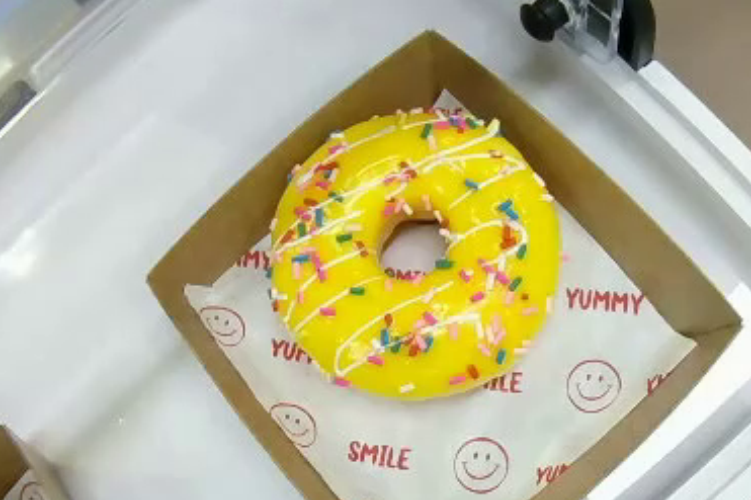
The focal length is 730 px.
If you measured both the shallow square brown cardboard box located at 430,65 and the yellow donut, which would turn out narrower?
the yellow donut

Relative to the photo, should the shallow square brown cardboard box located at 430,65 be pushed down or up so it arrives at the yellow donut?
down

